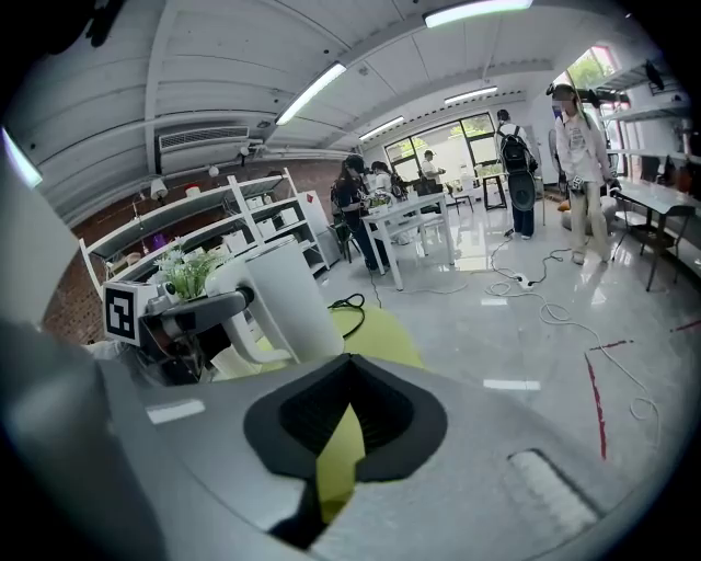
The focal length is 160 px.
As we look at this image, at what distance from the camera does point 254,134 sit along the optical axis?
2096 millimetres

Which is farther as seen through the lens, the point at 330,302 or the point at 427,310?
the point at 330,302

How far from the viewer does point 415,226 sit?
152.6 cm

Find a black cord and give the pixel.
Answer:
(351, 302)

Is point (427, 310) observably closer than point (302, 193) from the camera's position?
Yes

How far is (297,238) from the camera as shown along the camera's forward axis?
2.806 m

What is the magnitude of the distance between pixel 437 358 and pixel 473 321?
382mm

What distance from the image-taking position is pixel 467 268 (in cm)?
149.0

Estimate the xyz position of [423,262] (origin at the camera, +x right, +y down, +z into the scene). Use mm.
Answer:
(883, -164, 1968)

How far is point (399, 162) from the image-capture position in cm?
414.6

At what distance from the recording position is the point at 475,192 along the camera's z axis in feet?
11.854

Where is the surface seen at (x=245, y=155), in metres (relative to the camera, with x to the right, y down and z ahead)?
(-1.585, -1.794, 1.884)

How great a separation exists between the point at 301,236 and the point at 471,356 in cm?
290.1

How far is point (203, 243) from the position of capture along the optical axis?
1820 mm

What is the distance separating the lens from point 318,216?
2.927 metres

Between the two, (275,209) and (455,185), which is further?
(455,185)

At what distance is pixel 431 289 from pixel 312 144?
4.294m

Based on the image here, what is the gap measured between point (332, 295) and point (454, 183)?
4.449 m
